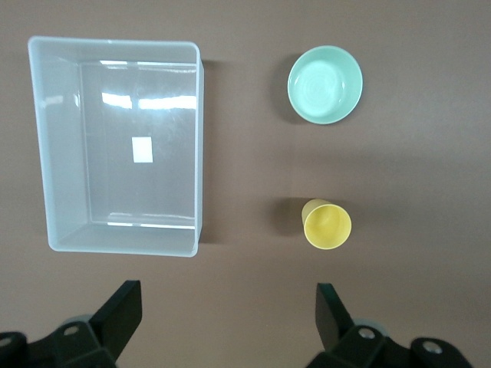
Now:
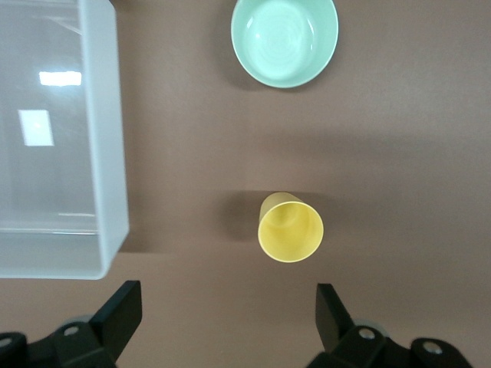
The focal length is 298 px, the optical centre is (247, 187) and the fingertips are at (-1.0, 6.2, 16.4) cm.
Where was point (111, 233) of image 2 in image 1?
[199, 225]
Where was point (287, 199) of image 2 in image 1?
[323, 203]
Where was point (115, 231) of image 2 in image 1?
[199, 224]
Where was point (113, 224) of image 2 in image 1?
[199, 219]
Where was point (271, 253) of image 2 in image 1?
[313, 243]
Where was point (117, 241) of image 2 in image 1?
[200, 231]
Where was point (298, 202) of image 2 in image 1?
[332, 204]
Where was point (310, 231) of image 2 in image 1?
[340, 228]
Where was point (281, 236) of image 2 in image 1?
[318, 232]
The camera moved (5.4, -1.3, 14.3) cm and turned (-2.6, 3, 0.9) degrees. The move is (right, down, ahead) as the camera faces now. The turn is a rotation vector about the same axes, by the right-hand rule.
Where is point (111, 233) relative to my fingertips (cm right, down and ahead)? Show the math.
Match in image 1: (199, 225)
Lens distortion: small
Corrected for the turn = (199, 225) rotated by (2.6, -3, -0.9) degrees = (184, 213)
Disparity in x = 184 − 111 = 73 px
Pixels from centre = 184 − 247 = -63 px
Depth = (focal length × move right − pixels from centre × move ahead) / disparity = (298 × 5.4 − (-63) × 14.3) / 73 = (1609.2 − (-900.9)) / 73 = 2510.1 / 73 = 34.4 cm
Right of the camera = (x − centre x) × depth / focal length = (111 − 247) × 34.4 / 298 = -15.7 cm
Down from the camera = (y − centre y) × depth / focal length = (233 − 187) × 34.4 / 298 = 5.3 cm
Offset = (right, down, depth) − fingertips = (-15.7, 5.3, 34.4) − (-1.0, 6.2, 16.4) = (-14.7, -0.9, 18.0) cm
Between the fingers? no
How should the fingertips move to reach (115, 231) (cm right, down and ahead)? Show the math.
Match in image 1: (199, 224)
Lens distortion: small
Corrected for the turn = (199, 224) rotated by (2.6, -3, -0.9) degrees = (184, 212)
Disparity in x = 184 − 115 = 69 px
Pixels from centre = 184 − 247 = -63 px
Depth = (focal length × move right − pixels from centre × move ahead) / disparity = (298 × 5.4 − (-63) × 14.3) / 69 = (1609.2 − (-900.9)) / 69 = 2510.1 / 69 = 36.4 cm
Right of the camera ≈ -16.3 cm
Down from the camera ≈ 5.5 cm
Offset = (right, down, depth) − fingertips = (-16.3, 5.5, 36.4) − (-1.0, 6.2, 16.4) = (-15.3, -0.7, 20.0) cm
Between the fingers? no
